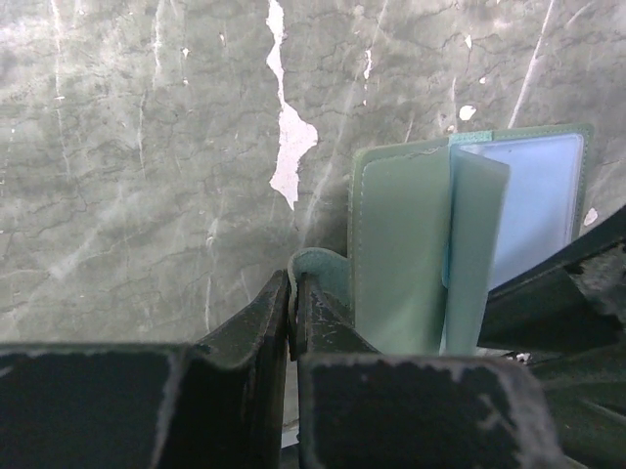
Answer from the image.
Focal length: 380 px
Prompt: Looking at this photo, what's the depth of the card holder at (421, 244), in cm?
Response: That's 16.4 cm.

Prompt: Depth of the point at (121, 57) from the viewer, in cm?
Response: Roughly 12.2 cm from the viewpoint.

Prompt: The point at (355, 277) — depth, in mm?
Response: Close to 155 mm.

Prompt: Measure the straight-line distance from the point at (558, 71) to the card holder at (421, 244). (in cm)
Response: Close to 10.9 cm.

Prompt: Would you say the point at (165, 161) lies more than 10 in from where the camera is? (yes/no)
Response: No.

